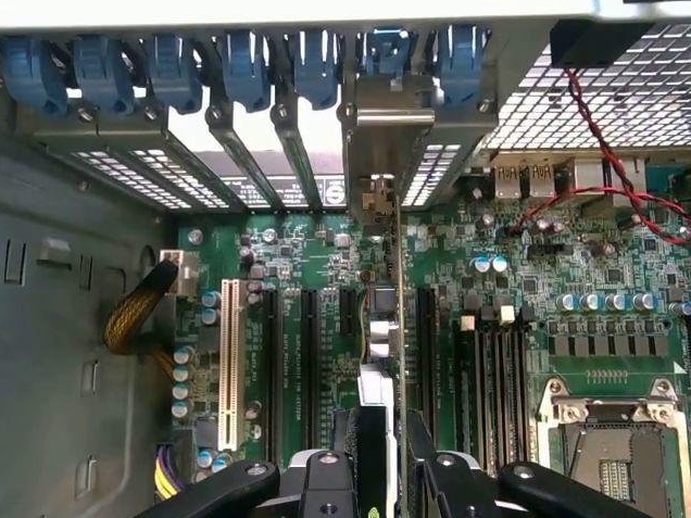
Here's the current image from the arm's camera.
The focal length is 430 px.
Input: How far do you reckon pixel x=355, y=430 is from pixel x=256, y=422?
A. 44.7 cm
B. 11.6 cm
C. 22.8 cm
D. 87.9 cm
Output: B
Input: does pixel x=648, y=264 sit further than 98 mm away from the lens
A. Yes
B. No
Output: A
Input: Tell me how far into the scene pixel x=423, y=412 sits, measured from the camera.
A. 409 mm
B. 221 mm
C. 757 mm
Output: B
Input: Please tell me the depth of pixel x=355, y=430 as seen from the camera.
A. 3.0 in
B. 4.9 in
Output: B
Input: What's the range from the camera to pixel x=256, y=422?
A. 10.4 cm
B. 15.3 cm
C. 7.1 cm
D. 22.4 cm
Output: D
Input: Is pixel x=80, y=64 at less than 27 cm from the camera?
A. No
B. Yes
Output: B
